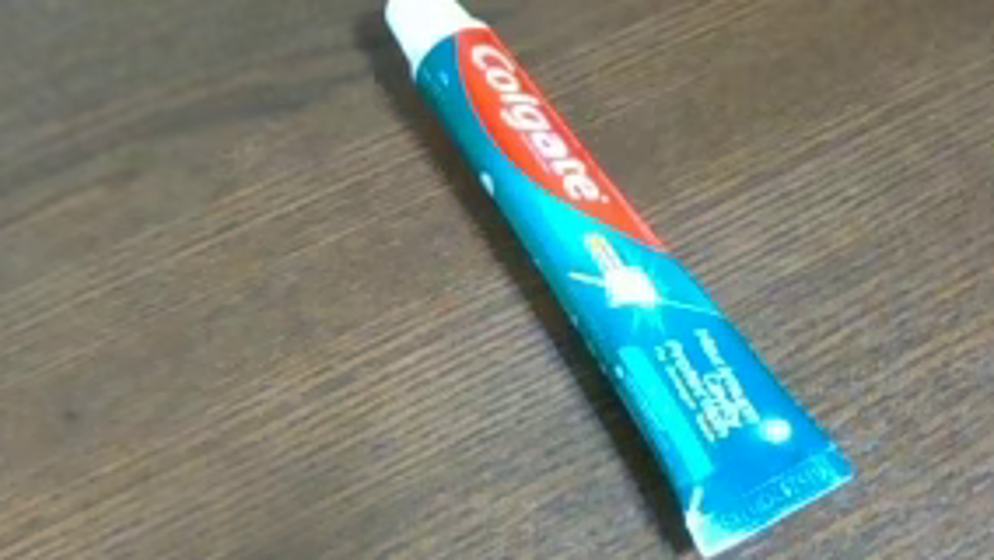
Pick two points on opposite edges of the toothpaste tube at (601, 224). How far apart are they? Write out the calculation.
Physical span ≈ 12.4 cm
Opposite edges: (478, 22), (780, 518)
Span in pixels = √((780 − 478)² + (518 − 22)²) = 581 px
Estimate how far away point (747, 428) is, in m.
0.211
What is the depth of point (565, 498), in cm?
21.5
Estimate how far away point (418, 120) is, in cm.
27.4
